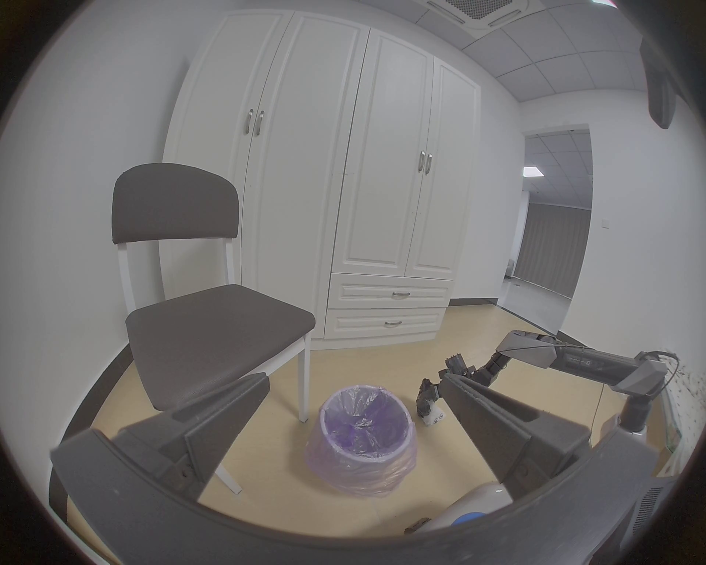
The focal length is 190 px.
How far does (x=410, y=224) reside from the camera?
916 millimetres

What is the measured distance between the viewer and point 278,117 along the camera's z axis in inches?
23.03

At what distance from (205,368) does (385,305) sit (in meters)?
0.888

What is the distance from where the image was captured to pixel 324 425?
0.374 m

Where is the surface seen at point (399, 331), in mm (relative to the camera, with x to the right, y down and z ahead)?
(291, 293, 1127)

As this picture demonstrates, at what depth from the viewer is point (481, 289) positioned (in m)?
2.082

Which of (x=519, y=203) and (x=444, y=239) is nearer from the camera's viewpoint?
(x=444, y=239)

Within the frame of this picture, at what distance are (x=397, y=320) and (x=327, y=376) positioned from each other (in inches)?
19.99

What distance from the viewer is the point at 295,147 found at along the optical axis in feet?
2.140

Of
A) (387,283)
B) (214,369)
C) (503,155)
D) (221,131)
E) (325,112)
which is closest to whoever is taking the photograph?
(214,369)

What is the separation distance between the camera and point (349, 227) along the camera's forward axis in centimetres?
83.4

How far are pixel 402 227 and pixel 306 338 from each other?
2.320ft

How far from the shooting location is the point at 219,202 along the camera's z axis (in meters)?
0.480

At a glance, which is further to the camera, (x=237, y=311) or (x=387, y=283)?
(x=387, y=283)

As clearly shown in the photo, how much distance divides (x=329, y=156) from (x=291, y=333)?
2.335 feet

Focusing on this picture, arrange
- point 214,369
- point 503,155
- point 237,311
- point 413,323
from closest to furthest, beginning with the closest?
point 214,369
point 237,311
point 413,323
point 503,155

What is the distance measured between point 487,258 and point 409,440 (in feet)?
7.404

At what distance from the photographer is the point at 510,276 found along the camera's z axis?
471.4 cm

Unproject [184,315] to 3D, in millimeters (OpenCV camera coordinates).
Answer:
(-386, 74, 347)

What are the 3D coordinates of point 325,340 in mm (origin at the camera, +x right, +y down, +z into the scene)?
(-144, 304, 998)

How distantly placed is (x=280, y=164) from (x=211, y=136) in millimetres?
324

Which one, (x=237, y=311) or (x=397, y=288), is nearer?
(x=237, y=311)

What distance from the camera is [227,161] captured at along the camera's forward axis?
0.588 metres
